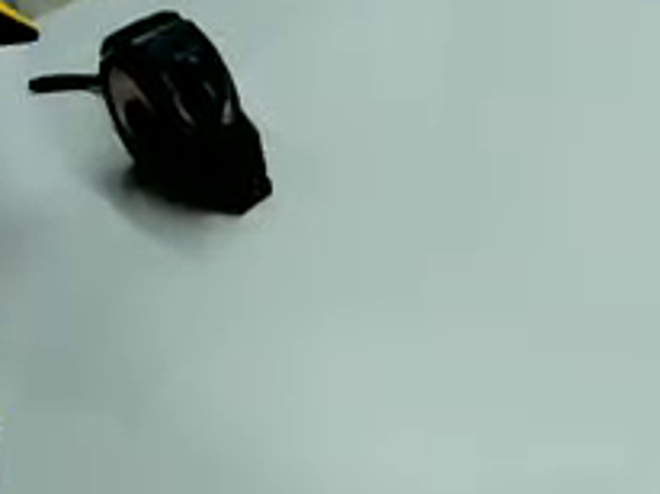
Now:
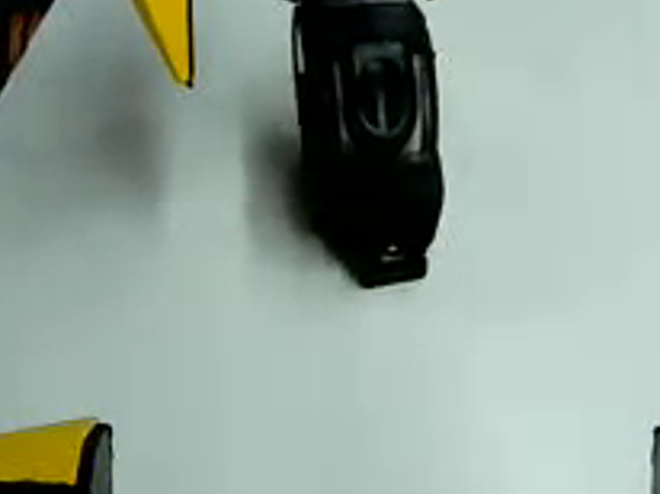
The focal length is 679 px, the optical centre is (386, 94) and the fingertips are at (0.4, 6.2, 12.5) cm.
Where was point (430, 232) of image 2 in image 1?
[262, 162]
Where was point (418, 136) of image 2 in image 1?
[228, 104]
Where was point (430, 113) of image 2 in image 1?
[231, 86]
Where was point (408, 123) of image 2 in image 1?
[220, 97]
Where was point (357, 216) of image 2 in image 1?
[210, 175]
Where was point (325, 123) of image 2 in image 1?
[163, 122]
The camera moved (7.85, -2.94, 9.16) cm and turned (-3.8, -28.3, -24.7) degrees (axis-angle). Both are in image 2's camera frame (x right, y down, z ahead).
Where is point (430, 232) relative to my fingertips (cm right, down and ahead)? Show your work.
Match in image 1: (262, 162)
Lens distortion: small
With the camera's turn undone = (262, 162) rotated by (3.8, 28.3, 24.7) degrees = (587, 133)
Disparity in x = 587 − 430 = 157 px
Pixels from centre = 587 − 386 = 201 px
Depth = (focal length × move right − pixels from centre × move ahead) / disparity = (679 × 7.85 − 201 × 9.16) / 157 = (5330.15 − 1841.16) / 157 = 3488.99 / 157 = 22.2 cm
Right of the camera = (x − centre x) × depth / focal length = (430 − 386) × 22.2 / 679 = 1.4 cm
Down from the camera = (y − centre y) × depth / focal length = (232 − 94) × 22.2 / 679 = 4.5 cm
From the fingertips = (right, down, depth) − fingertips = (1.4, 4.5, 22.2) − (0.4, 6.2, 12.5) = (1.0, -1.7, 9.7) cm
Would the fingertips close on that exact spot? no
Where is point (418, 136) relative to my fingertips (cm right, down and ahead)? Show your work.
Match in image 1: (228, 104)
Lens distortion: small
With the camera's turn undone = (228, 104) rotated by (3.8, 28.3, 24.7) degrees = (581, 65)
Disparity in x = 581 − 418 = 163 px
Pixels from centre = 581 − 386 = 195 px
Depth = (focal length × move right − pixels from centre × move ahead) / disparity = (679 × 7.85 − 195 × 9.16) / 163 = (5330.15 − 1786.2) / 163 = 3543.95 / 163 = 21.7 cm
Right of the camera = (x − centre x) × depth / focal length = (418 − 386) × 21.7 / 679 = 1.0 cm
Down from the camera = (y − centre y) × depth / focal length = (136 − 94) × 21.7 / 679 = 1.3 cm
From the fingertips = (right, down, depth) − fingertips = (1.0, 1.3, 21.7) − (0.4, 6.2, 12.5) = (0.6, -4.9, 9.2) cm
Would the fingertips close on that exact spot? no
